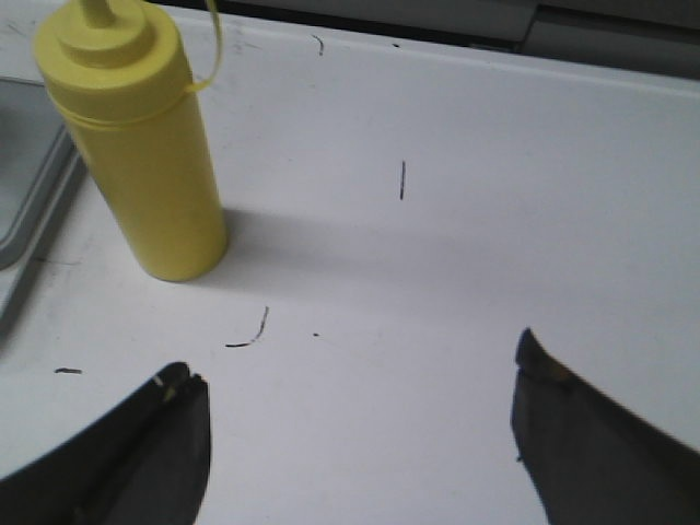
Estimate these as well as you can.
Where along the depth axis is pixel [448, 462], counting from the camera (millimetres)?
About 313 mm from the camera.
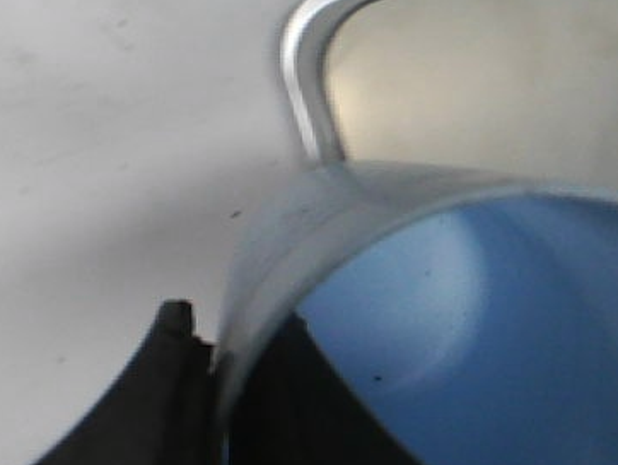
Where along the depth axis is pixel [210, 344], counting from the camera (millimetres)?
About 114 mm from the camera.
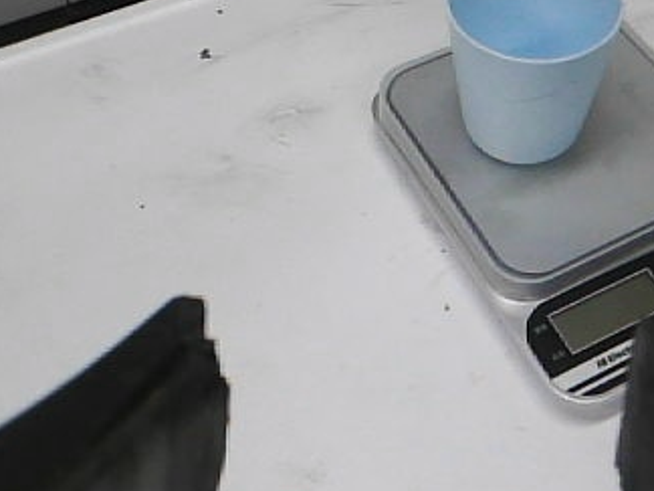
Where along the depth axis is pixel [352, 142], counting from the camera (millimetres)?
About 521 mm from the camera.
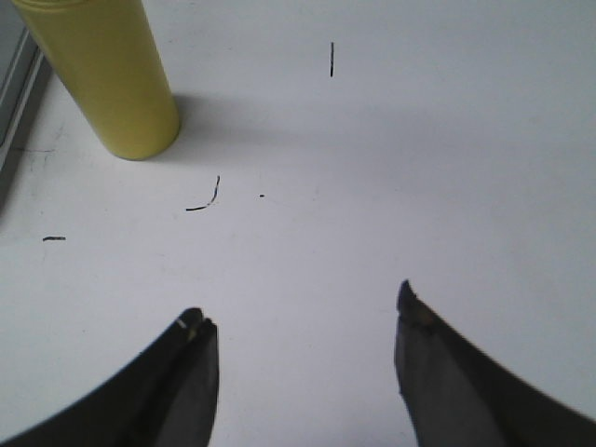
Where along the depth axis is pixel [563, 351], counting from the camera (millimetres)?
About 305 mm from the camera.
